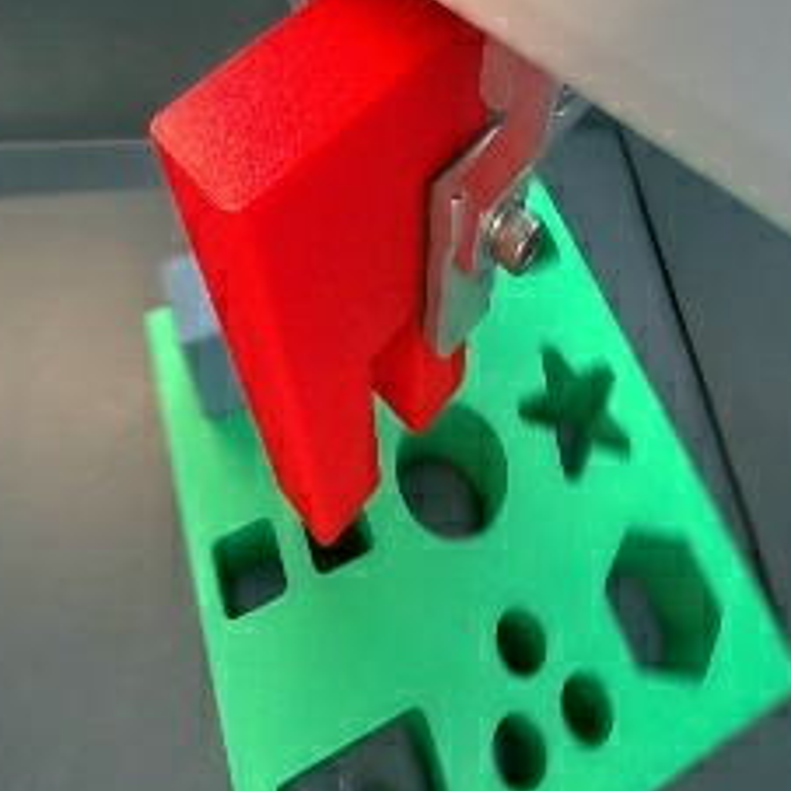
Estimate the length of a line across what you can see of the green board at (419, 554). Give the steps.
True span ≈ 23.0 cm
Edges: (205, 628), (689, 462)
Span in the image = √((689 - 205)² + (628 - 462)²) = 512 px
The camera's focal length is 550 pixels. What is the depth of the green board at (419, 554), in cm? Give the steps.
Depth = focal length · true span / span in the image = 550 · 23.0 / 512 = 24.7 cm
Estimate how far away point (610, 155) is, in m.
0.412
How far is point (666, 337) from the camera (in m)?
0.354
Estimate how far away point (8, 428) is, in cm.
29.5
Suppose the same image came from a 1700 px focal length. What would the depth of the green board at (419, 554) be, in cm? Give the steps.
Depth = focal length · true span / span in the image = 1700 · 23.0 / 512 = 76.4 cm
